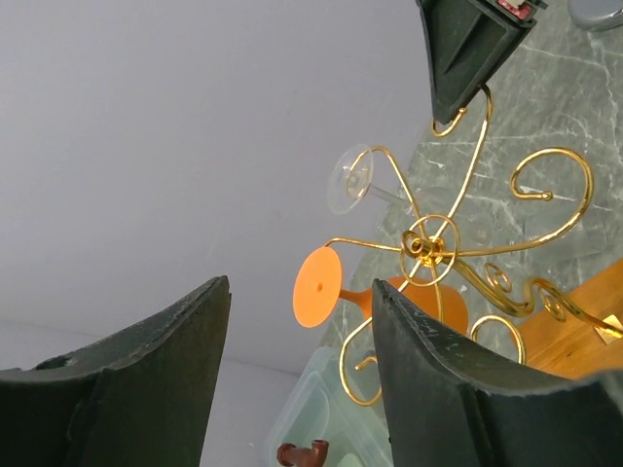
- In terms of depth, which comes first from the camera: the spot at [235, 321] or the spot at [528, 411]?
- That's the spot at [528, 411].
- please estimate depth for the spot at [414, 20]
- Around 30.8 inches.
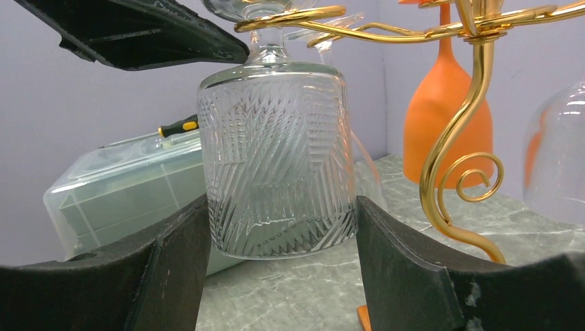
- In terms of depth, which comes first from the camera: the spot at [432, 102] or the spot at [465, 106]?
- That's the spot at [465, 106].
- please estimate depth for the spot at [324, 307]
- Around 15.4 inches.
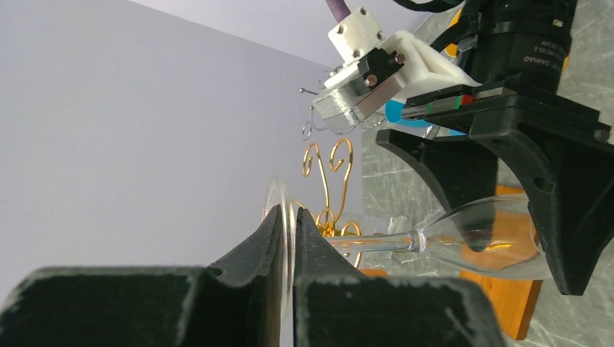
- In terms of depth, which comes first from the camera: the spot at [476, 22] or the spot at [345, 300]?
- That's the spot at [345, 300].
- please estimate depth for the spot at [414, 55]
- Around 6.2 inches.
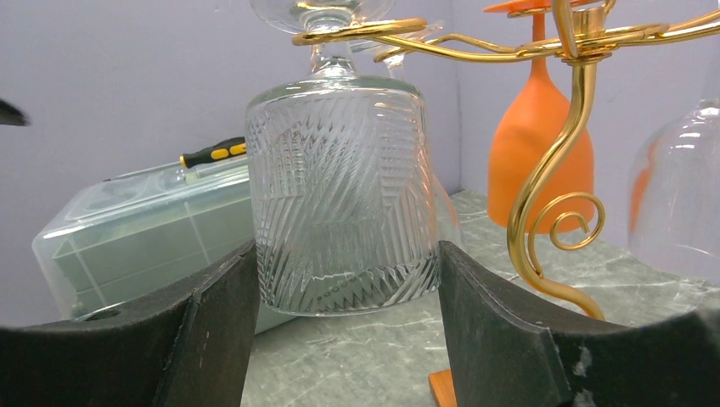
- In terms of depth, which comes first from the camera: the spot at [46, 138] or the spot at [334, 206]?
- That's the spot at [334, 206].
- please estimate depth for the spot at [146, 308]
- Around 3.1 inches.
